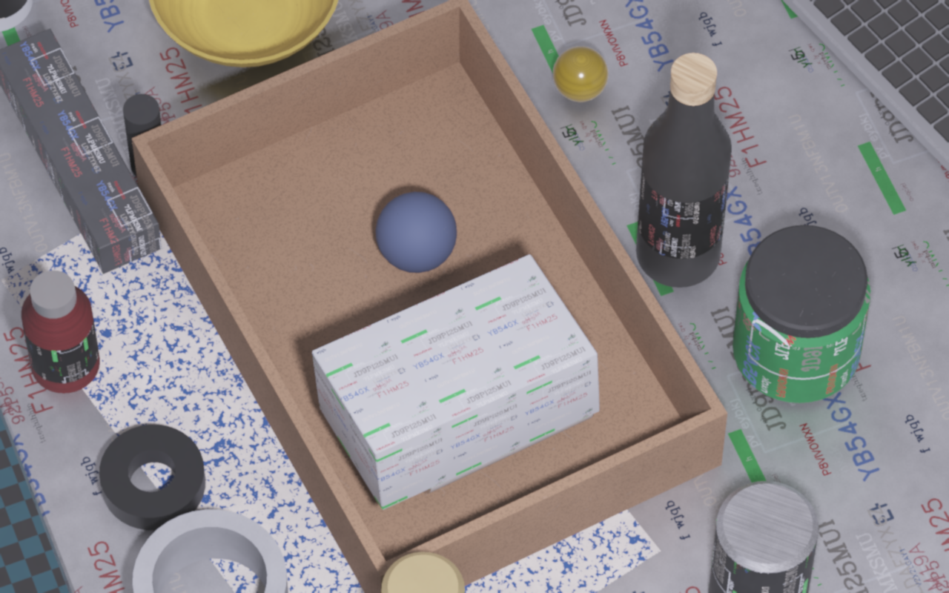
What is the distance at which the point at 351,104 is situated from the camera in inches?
115.48

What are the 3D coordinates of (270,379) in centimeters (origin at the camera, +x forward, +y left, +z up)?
(274.7, 13.6, -5.6)

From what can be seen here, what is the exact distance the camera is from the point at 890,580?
275.7 cm

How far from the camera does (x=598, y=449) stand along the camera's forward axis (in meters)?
2.802

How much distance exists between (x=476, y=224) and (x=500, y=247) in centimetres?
2.5

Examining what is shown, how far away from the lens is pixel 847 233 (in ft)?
9.488

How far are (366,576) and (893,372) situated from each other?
1.320 feet

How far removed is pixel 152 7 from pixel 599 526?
1.664 ft

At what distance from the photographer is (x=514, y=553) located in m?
2.750

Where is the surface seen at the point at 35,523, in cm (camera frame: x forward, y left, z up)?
(378.5, 40.5, -21.0)

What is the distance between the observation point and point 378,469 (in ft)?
8.777

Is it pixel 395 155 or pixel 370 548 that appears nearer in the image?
pixel 370 548

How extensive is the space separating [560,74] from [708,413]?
12.45 inches

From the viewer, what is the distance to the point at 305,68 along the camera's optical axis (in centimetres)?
287.1

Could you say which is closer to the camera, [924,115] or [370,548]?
[370,548]

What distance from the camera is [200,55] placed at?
291.7cm
